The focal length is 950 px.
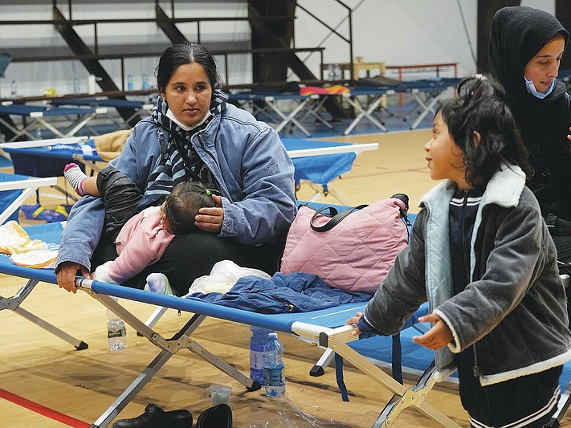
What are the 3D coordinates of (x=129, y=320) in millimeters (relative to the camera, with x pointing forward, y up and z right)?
(2722, -305, -445)

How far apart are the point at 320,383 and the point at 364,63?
35.4 ft

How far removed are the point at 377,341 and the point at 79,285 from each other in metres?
1.23

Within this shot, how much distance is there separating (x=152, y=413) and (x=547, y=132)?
1315mm

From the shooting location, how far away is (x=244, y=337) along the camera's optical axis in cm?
355

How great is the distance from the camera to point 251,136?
9.43 ft

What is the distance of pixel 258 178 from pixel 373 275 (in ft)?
1.83

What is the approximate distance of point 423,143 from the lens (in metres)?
10.2

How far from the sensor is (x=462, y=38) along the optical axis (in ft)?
52.2

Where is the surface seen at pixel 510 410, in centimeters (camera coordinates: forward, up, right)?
(178, -37, 42)

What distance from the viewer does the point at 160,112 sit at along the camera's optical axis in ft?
9.61

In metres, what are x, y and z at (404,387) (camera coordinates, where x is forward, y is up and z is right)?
(2.22, -0.41, 0.28)

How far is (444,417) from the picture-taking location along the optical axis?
2.37m

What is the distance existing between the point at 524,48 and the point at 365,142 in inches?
311

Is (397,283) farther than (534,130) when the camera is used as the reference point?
No

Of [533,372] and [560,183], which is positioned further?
[560,183]

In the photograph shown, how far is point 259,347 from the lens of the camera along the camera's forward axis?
118 inches

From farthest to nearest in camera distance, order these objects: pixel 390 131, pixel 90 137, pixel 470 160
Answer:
1. pixel 390 131
2. pixel 90 137
3. pixel 470 160

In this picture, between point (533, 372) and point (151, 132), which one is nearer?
point (533, 372)

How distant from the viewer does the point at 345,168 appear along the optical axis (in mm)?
5197

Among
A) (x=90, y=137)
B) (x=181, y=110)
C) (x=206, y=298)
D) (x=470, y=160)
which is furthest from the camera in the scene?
(x=90, y=137)

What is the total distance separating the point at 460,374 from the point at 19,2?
10750 millimetres

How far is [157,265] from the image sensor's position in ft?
8.81
